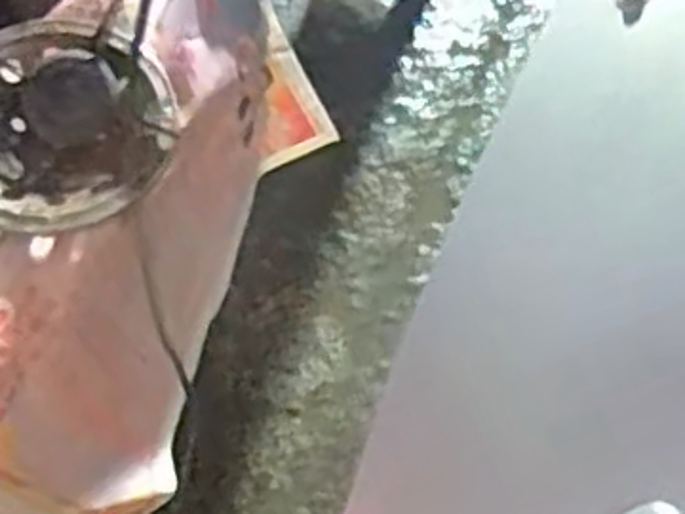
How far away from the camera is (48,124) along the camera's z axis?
3.304ft

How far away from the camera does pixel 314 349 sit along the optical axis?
162.1 centimetres

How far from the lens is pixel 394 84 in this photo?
1.808 meters

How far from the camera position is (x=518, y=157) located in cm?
75.4

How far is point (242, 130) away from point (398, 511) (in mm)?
619

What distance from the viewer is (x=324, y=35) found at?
1824mm

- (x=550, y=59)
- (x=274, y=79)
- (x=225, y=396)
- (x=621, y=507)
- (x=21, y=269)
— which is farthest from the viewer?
(x=225, y=396)

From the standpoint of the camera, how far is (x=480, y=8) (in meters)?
1.896

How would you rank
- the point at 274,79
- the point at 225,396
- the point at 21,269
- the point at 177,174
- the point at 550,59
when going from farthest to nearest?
the point at 225,396 > the point at 274,79 > the point at 177,174 > the point at 21,269 > the point at 550,59

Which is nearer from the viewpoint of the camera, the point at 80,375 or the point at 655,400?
the point at 655,400

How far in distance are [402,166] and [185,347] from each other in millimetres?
695

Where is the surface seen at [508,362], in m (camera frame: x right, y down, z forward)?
(0.101, 0.064, 0.691)

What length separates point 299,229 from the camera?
1.661 meters

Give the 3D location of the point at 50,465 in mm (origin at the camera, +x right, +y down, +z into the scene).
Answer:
(-250, 179, 975)

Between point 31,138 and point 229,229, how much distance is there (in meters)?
0.269

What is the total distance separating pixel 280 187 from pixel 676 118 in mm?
1012

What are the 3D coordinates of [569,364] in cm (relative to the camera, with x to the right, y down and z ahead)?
(13.4, 6.3, 66.9)

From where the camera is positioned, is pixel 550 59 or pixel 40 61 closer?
pixel 550 59

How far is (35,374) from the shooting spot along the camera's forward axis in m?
0.941

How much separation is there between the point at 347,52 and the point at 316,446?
2.105 feet

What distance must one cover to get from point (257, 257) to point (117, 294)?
0.614 meters

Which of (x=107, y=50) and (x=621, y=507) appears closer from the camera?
(x=621, y=507)

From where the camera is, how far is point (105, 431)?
1.027 metres
